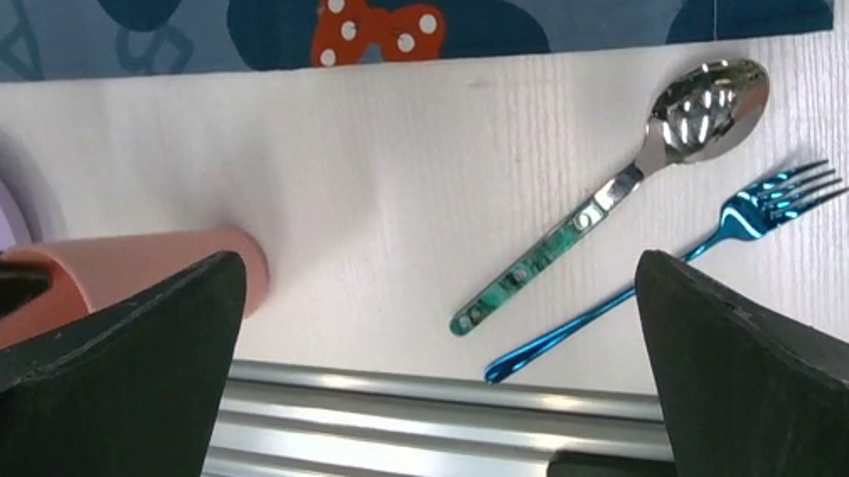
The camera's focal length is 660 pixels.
Q1. Viewed in portrait after a clockwise quarter-turn, does the fork near column 775, row 201 lie toward the bottom or top?
A1. bottom

Q2. To crop the green-handled spoon near column 711, row 108 out of the photo while keeping the fork near column 775, row 201, which edge should you trim from: bottom or top?
A2. top

Q3. Turn the image a quarter turn counterclockwise. Which of the salmon-pink cup near column 96, row 273 or the green-handled spoon near column 711, row 108 would then be further right?
A3. the salmon-pink cup

Q4. When the salmon-pink cup near column 96, row 273 is spotted after the green-handled spoon near column 711, row 108 during a straight side-to-side glance across the photo, toward which side, right or left, is the glance moving?
A4. left

Q5. If the green-handled spoon near column 711, row 108 started tipping sideways toward the salmon-pink cup near column 96, row 273, which side of the green-handled spoon near column 711, row 108, right or left as the camera sees it, would need a brace?
A5. left

